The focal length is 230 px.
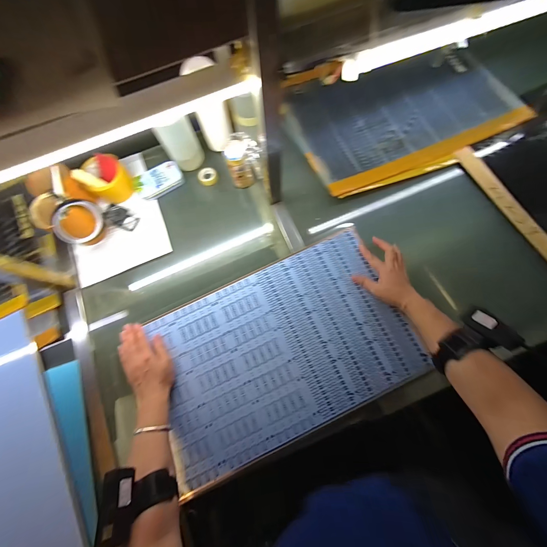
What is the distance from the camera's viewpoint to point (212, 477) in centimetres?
43.5

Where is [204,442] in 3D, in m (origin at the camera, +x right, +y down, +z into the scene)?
(-0.132, 0.324, 0.449)

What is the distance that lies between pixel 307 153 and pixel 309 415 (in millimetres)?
593

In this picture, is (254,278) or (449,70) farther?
(449,70)

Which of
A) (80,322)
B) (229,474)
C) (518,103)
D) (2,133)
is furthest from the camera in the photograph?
(518,103)

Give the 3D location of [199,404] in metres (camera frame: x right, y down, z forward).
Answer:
(-0.147, 0.258, 0.462)

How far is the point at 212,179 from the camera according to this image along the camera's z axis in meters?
0.579

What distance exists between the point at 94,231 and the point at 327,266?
1.713ft

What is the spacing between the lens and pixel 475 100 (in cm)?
62.9

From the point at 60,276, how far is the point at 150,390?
325 millimetres

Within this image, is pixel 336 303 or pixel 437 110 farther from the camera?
pixel 437 110

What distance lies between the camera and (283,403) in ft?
1.497

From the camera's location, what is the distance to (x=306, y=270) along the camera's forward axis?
0.518 m

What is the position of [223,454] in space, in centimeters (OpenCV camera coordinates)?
(-9.5, 34.3, 44.3)

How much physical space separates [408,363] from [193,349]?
43.7 cm

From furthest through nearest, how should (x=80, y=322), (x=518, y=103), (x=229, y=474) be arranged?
(x=518, y=103), (x=80, y=322), (x=229, y=474)

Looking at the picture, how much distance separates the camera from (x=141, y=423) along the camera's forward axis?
41.1cm

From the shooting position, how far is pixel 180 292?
533mm

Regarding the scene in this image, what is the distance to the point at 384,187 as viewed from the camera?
0.599m

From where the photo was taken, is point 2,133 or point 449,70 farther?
point 449,70

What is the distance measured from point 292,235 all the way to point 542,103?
84.9 cm

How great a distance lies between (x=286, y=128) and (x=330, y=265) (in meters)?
0.389

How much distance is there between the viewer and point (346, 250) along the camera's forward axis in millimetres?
526
